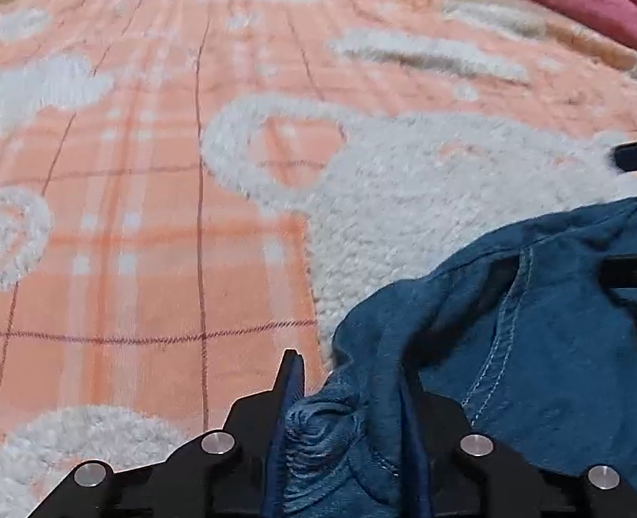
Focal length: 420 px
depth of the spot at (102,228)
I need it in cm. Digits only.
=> 15.6
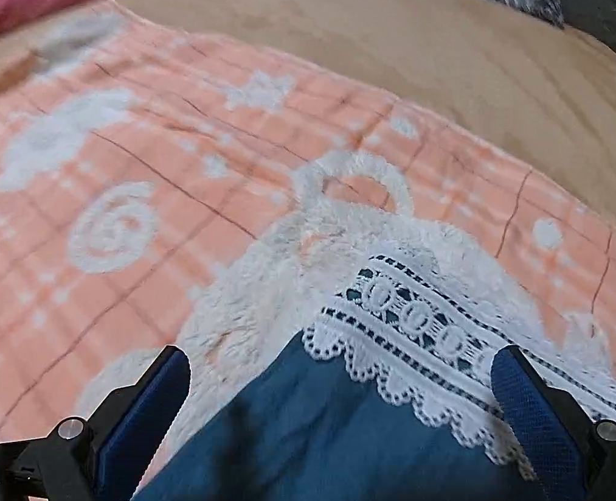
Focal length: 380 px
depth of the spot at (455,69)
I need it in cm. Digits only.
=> 34.8
